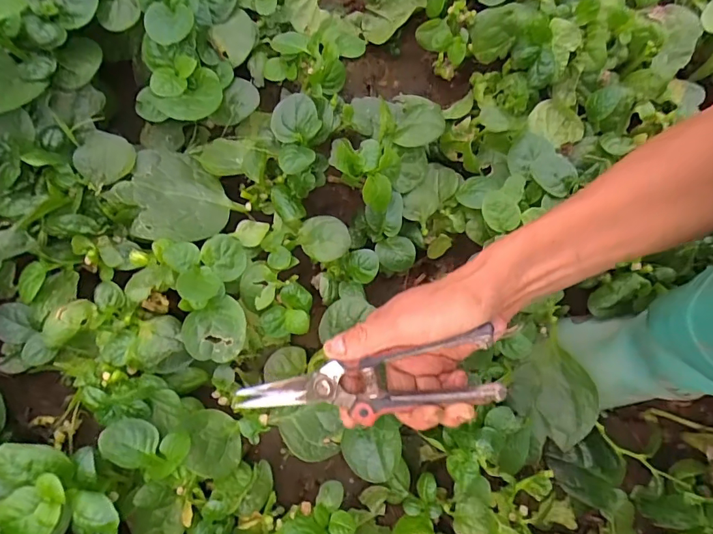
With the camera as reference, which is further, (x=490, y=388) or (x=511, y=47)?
(x=511, y=47)

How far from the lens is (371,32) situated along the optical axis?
0.599 metres

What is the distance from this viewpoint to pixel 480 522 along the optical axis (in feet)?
1.261

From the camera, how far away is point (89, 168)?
17.62 inches

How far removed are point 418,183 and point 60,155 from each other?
1.139ft

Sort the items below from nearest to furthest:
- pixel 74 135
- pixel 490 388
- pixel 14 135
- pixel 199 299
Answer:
1. pixel 490 388
2. pixel 199 299
3. pixel 14 135
4. pixel 74 135

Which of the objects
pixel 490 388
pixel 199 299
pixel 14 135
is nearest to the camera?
pixel 490 388

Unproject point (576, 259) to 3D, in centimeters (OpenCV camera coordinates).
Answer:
(15.0, -0.5, 31.6)

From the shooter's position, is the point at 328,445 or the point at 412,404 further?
the point at 328,445

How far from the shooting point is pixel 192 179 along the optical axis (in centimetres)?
48.1

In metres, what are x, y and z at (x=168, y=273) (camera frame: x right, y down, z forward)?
(-0.162, 0.005, 0.401)

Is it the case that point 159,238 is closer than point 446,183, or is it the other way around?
point 159,238

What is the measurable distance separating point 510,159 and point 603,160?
9.0 centimetres

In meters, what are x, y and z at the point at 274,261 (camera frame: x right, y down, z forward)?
(-0.076, -0.005, 0.429)

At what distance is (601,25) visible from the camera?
47.0 centimetres

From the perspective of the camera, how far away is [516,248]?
309 millimetres

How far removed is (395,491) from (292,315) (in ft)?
0.661

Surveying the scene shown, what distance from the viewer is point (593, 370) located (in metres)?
0.440

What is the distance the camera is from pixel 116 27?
46.8 centimetres

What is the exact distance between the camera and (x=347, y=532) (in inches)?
14.81

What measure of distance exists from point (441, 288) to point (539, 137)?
26.2 centimetres

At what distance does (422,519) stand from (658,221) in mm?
310

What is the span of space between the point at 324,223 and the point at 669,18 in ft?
1.377
